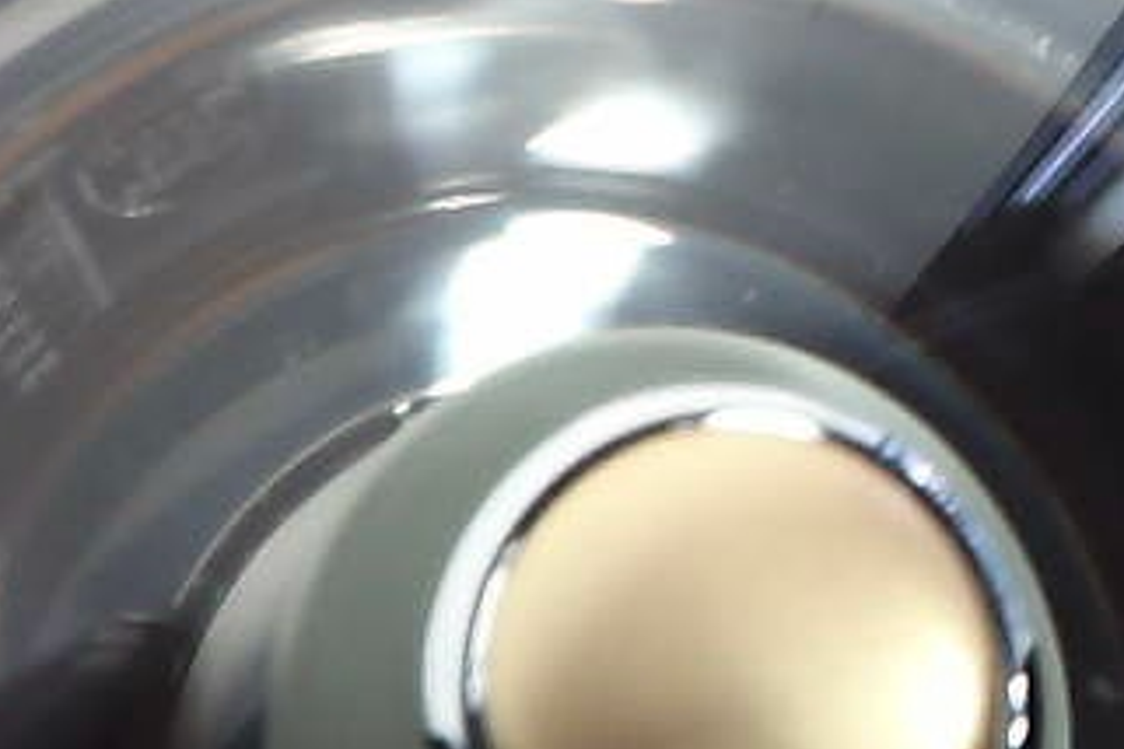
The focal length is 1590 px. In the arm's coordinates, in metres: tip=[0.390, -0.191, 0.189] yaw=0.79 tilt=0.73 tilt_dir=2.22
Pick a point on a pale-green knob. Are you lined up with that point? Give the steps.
Pale-green knob: at (726, 712)
Going straight down, the gripper lands at: (662, 652)
Gap right in the picture ≈ 0.001 m
Gap up in the picture ≈ -0.009 m
Picture right, in the arm's axes = (cos(yaw), sin(yaw)) = (cos(0.79), sin(0.79)) = (0.704, 0.710)
Picture up, in the arm's axes = (-sin(yaw), cos(yaw)) = (-0.710, 0.704)
Move = gap right * picture right + gap up * picture up = 0.001 * (0.704, 0.710) + (-0.009) * (-0.710, 0.704) = (0.007, -0.006) m
Goal = tip + move = (0.390, -0.191) + (0.007, -0.006) = (0.397, -0.197) m
Distance to move = sqrt(0.007^2 + (-0.006)^2) = 0.009 m
Lined up (within 0.02 m)? 0.009 < 0.02, so yes
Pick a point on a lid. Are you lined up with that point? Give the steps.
Lid: at (323, 187)
Going straight down, the gripper lands at: (662, 652)
Gap right in the picture ≈ -0.036 m
Gap up in the picture ≈ 0.065 m
Picture right, in the arm's axes = (cos(yaw), sin(yaw)) = (cos(0.79), sin(0.79)) = (0.704, 0.710)
Picture up, in the arm's axes = (-sin(yaw), cos(yaw)) = (-0.710, 0.704)
Move = gap right * picture right + gap up * picture up = -0.036 * (0.704, 0.710) + 0.065 * (-0.710, 0.704) = (-0.071, 0.020) m
Goal = tip + move = (0.390, -0.191) + (-0.071, 0.020) = (0.319, -0.171) m
Distance to move = sqrt((-0.071)^2 + 0.020^2) = 0.074 m
Lined up (within 0.02 m)? 0.074 >= 0.02, so no
